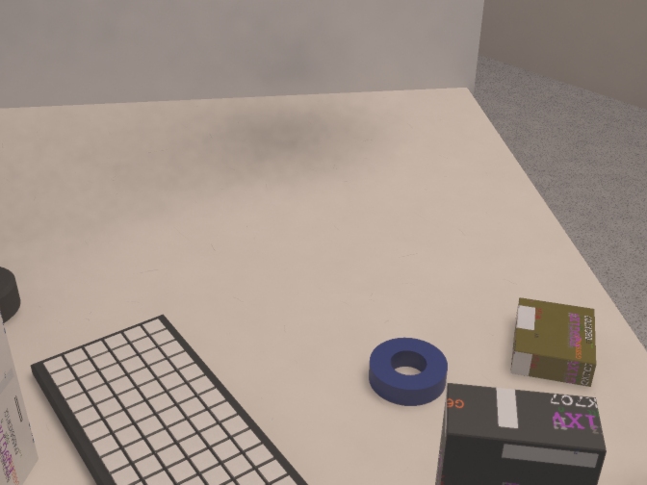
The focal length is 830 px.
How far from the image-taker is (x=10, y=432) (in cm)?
60.8

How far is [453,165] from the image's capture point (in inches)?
42.44

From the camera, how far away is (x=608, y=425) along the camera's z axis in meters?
0.70

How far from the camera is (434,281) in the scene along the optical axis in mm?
865

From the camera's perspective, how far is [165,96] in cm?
124.2

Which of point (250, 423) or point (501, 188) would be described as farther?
point (501, 188)

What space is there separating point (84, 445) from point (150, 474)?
0.216 feet

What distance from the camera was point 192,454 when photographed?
643 mm

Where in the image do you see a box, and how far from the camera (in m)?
(555, 342), 0.744 m

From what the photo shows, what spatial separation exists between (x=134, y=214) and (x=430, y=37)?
1.779 ft

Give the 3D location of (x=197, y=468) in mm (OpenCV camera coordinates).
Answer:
(-96, 172, 631)

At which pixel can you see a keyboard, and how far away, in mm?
(156,414), 682 mm

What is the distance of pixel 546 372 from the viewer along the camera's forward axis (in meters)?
0.74

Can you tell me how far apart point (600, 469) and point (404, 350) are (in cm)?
28.6

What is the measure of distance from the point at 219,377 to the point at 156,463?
4.78 inches

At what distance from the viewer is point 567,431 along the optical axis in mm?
475

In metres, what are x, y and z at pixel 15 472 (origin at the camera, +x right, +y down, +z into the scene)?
(-0.232, 0.173, 0.623)
